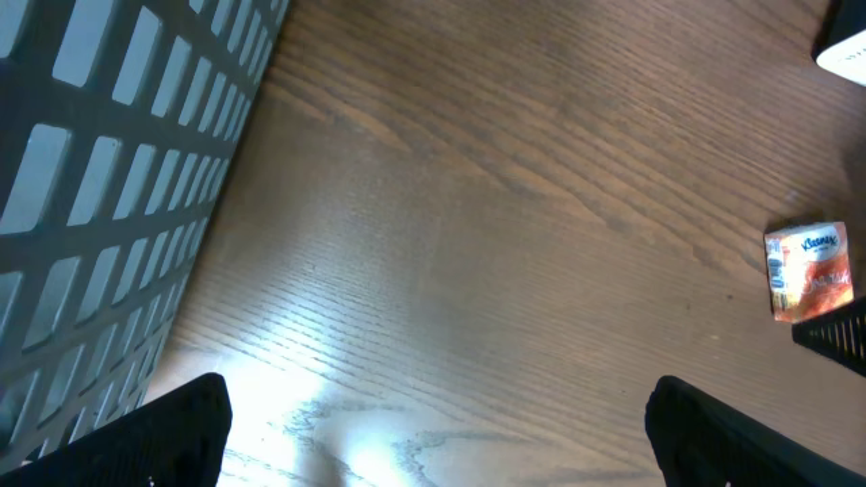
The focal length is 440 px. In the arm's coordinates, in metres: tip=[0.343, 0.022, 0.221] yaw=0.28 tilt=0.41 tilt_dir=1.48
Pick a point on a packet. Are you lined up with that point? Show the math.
Packet: pixel (807, 249)
Spot straight below the gripper: (384, 267)
Offset right in the picture ~ 0.334 m
Offset up in the picture ~ 0.015 m
Picture right, in the arm's axes = (cos(yaw), sin(yaw)) = (cos(0.28), sin(0.28)) = (0.961, 0.276)
Picture up, in the arm's axes = (-sin(yaw), cos(yaw)) = (-0.276, 0.961)
Move = offset right * picture right + offset up * picture up = 0.334 * (0.961, 0.276) + 0.015 * (-0.276, 0.961) = (0.317, 0.107) m
Goal = tip + move = (0.343, 0.022) + (0.317, 0.107) = (0.660, 0.129) m
Length of the move = sqrt(0.317**2 + 0.107**2) = 0.335 m
Lined up (within 0.02 m)? 0.335 >= 0.02, so no
